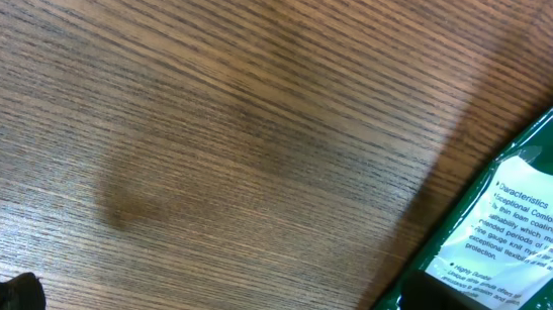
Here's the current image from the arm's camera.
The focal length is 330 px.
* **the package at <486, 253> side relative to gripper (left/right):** Right.
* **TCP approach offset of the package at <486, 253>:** 1.6 in.
